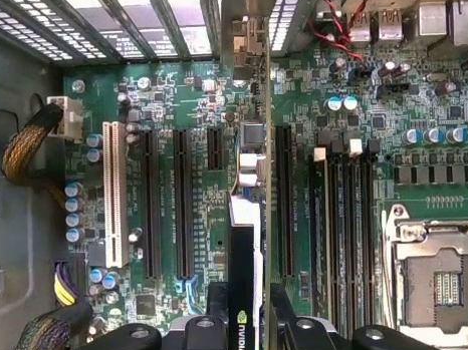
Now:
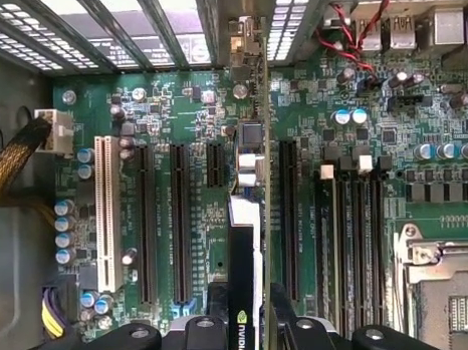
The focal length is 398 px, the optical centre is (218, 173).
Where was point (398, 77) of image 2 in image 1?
[386, 67]
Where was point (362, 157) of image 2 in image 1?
[352, 141]
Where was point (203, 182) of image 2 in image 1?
[204, 165]
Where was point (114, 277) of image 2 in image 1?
[121, 254]
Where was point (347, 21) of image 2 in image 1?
[339, 14]
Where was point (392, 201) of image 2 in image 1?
[381, 183]
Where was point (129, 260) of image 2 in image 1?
[134, 237]
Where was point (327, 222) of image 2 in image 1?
[320, 201]
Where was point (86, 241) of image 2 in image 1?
[95, 221]
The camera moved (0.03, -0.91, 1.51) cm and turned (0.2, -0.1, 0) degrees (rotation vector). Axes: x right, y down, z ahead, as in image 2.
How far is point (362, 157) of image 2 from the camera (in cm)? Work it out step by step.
Match in image 1: (352, 141)
Lens distortion: small
With the camera's turn undone = (352, 141) rotated by (-0.2, 0.1, 0) degrees = (353, 142)
Disparity in y = 142 - 157 = -15 px
Pixels from centre = 142 - 173 = -31 px
Depth = (focal length * move down - pixels from centre * move ahead) / disparity = (398 * (-0.91) - (-31) * 1.51) / (-15) = (-362.18 - (-46.81)) / (-15) = -315.37 / (-15) = 21.0 cm
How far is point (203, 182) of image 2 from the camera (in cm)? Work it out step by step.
Match in image 1: (204, 165)
Lens distortion: small
With the camera's turn undone = (204, 165) rotated by (-0.2, 0.1, 0) degrees = (205, 166)
Disparity in y = 166 - 182 = -16 px
Pixels from centre = 166 - 173 = -7 px
Depth = (focal length * move down - pixels from centre * move ahead) / disparity = (398 * (-0.91) - (-7) * 1.51) / (-16) = (-362.18 - (-10.57)) / (-16) = -351.61 / (-16) = 22.0 cm
